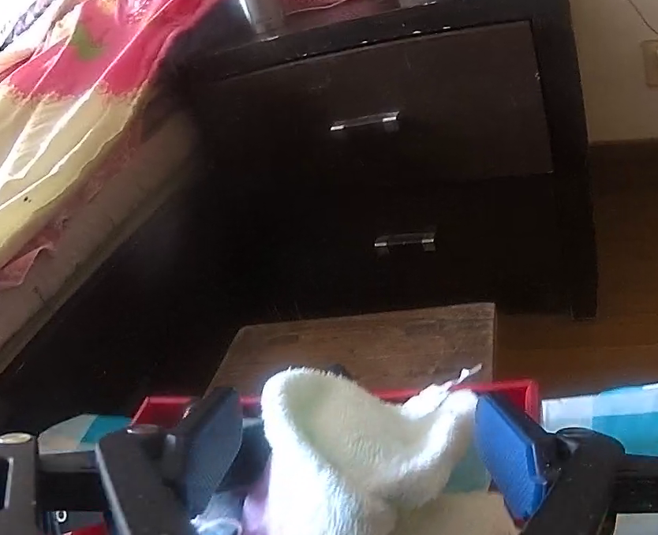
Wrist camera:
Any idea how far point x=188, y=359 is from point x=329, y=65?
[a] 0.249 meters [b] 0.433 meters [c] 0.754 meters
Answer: [b] 0.433 meters
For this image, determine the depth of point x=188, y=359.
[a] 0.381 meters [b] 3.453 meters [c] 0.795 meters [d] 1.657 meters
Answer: [c] 0.795 meters
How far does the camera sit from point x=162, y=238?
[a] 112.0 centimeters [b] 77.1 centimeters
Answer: [b] 77.1 centimeters
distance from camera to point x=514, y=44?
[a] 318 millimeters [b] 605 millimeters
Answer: [b] 605 millimeters
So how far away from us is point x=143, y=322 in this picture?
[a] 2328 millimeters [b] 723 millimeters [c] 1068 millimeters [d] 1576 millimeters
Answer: [b] 723 millimeters
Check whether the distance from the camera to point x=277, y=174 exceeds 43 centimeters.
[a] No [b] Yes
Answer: [b] Yes
